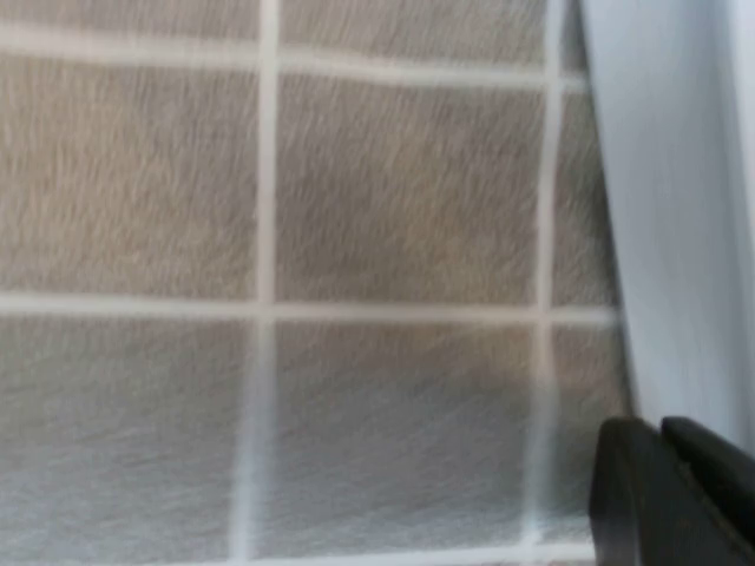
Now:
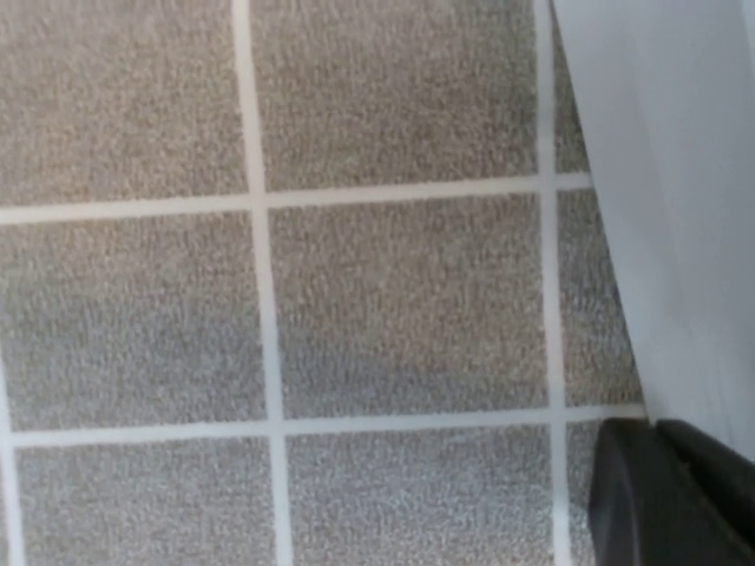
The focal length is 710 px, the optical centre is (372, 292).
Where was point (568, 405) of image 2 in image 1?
[554, 304]
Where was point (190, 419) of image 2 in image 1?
[168, 291]
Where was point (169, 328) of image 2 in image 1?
[155, 190]
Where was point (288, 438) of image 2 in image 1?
[278, 321]
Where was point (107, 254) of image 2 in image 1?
[92, 99]
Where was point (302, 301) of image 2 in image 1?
[304, 175]
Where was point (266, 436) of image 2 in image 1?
[254, 318]
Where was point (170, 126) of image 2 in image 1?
out of view
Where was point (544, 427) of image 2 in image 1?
[533, 325]
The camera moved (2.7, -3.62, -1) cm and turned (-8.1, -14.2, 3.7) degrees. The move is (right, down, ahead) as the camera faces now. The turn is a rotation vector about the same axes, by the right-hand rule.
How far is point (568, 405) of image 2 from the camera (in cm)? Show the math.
Match in image 1: (554, 304)
Lens distortion: small
With the camera's turn undone = (554, 304) rotated by (8.1, 14.2, -3.7) degrees = (759, 179)
Parallax in y = 179 - 405 = -226 px
Pixels from centre = 179 - 292 = -113 px
Depth = (focal length * move down - pixels from centre * move ahead) / parallax = (710 * (-3.62) - (-113) * (-1)) / (-226) = (-2570.2 - 113) / (-226) = -2683.2 / (-226) = 11.9 cm
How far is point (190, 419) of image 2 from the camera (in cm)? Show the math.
Match in image 1: (168, 291)
Lens distortion: small
With the camera's turn undone = (168, 291) rotated by (8.1, 14.2, -3.7) degrees = (346, 199)
Parallax in y = 199 - 419 = -220 px
Pixels from centre = 199 - 292 = -93 px
Depth = (focal length * move down - pixels from centre * move ahead) / parallax = (710 * (-3.62) - (-93) * (-1)) / (-220) = (-2570.2 - 93) / (-220) = -2663.2 / (-220) = 12.1 cm
